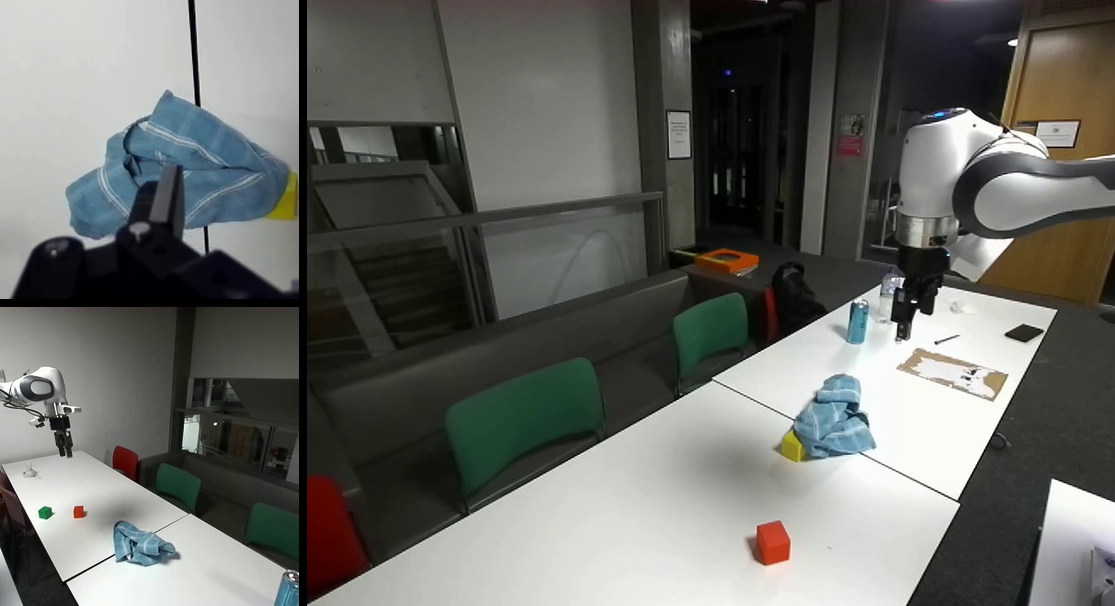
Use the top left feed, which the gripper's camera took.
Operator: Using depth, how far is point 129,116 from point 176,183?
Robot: 0.534 metres
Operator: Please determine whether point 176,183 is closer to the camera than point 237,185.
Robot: Yes
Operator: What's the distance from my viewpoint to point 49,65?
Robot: 0.683 metres
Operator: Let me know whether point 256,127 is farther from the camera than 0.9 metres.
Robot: No
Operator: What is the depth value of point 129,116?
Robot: 0.675 metres
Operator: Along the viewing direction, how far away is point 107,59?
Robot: 0.648 metres
